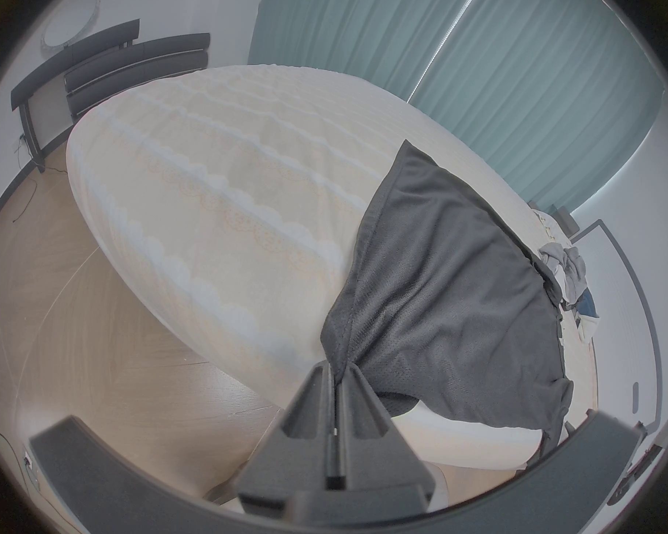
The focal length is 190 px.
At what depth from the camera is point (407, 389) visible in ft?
0.348

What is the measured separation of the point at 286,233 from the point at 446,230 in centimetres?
17.4

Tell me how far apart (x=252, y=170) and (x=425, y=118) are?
3.555ft

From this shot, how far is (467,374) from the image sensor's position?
0.121 meters

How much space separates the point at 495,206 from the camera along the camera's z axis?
16.24 inches

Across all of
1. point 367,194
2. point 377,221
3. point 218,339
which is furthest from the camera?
point 367,194

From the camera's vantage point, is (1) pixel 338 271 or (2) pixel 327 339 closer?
(2) pixel 327 339

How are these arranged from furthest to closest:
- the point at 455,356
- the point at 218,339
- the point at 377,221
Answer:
1. the point at 377,221
2. the point at 455,356
3. the point at 218,339

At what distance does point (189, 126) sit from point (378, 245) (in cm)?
25.8

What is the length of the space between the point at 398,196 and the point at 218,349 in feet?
0.718

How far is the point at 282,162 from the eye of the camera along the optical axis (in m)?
0.179

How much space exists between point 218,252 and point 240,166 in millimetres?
95

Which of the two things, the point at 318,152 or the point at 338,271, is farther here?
the point at 318,152

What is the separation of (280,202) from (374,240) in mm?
86

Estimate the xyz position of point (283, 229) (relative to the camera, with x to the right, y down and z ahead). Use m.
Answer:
(-0.039, -0.029, 0.142)

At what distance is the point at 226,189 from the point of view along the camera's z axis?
5.51 inches

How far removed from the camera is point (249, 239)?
0.422ft

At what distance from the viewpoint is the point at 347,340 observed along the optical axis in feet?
0.350

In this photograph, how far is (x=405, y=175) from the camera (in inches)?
9.47

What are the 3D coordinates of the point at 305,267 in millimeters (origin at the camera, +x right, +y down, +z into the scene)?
(-20, 0, 133)

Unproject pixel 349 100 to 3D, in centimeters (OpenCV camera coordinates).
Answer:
(4.1, -44.5, 40.6)

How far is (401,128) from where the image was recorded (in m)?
0.411

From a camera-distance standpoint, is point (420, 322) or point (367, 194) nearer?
point (420, 322)
